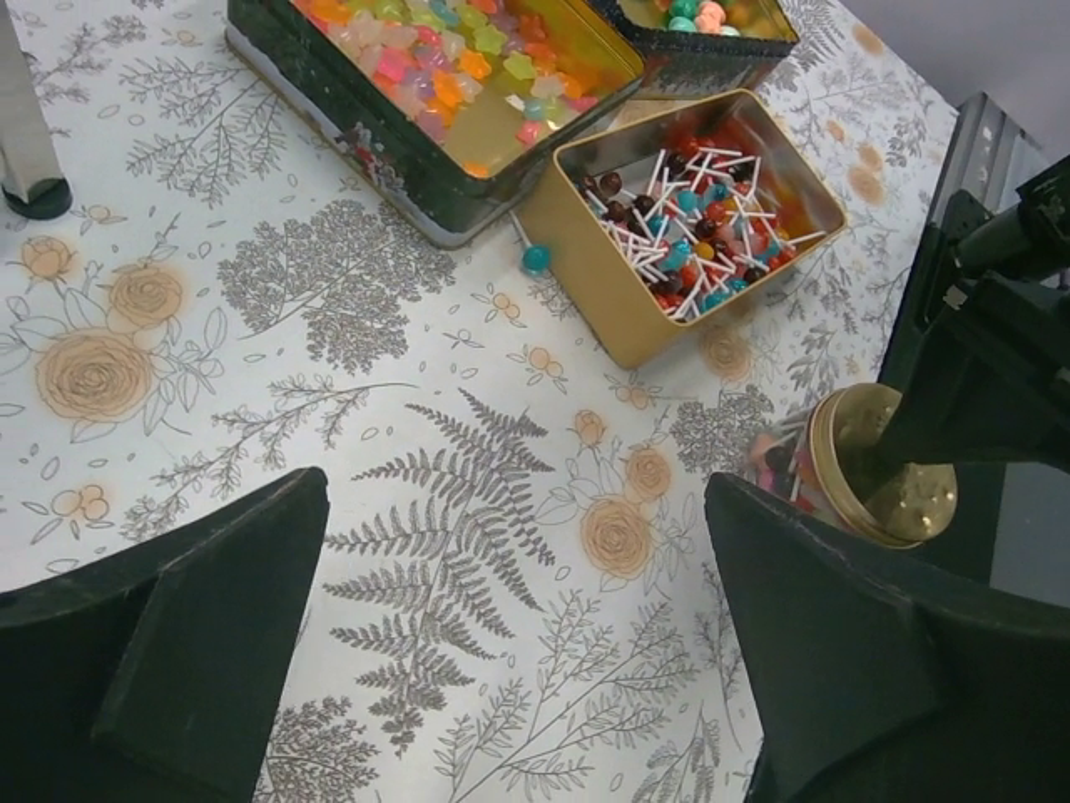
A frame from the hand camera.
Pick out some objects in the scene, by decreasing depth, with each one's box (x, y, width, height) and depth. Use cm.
1. rectangular tin of gummy candies: [588, 0, 211, 99]; 43.8 cm
2. gummy candy: [532, 75, 33, 24]; 40.8 cm
3. gummy candy: [503, 52, 39, 28]; 40.7 cm
4. gummy candy: [473, 25, 35, 30]; 40.4 cm
5. gummy candy: [523, 97, 24, 23]; 39.9 cm
6. gummy candy: [440, 30, 25, 32]; 39.2 cm
7. gummy candy: [517, 120, 25, 27]; 39.2 cm
8. gummy candy: [458, 50, 34, 30]; 39.0 cm
9. gummy candy: [453, 74, 30, 28]; 38.5 cm
10. gummy candy: [433, 70, 32, 39]; 36.9 cm
11. gummy candy: [381, 25, 37, 25]; 36.9 cm
12. gummy candy: [378, 47, 32, 35]; 36.0 cm
13. rectangular tin of gummy candies: [517, 90, 329, 280]; 34.0 cm
14. rectangular tin of gummy candies: [227, 0, 415, 248]; 31.4 cm

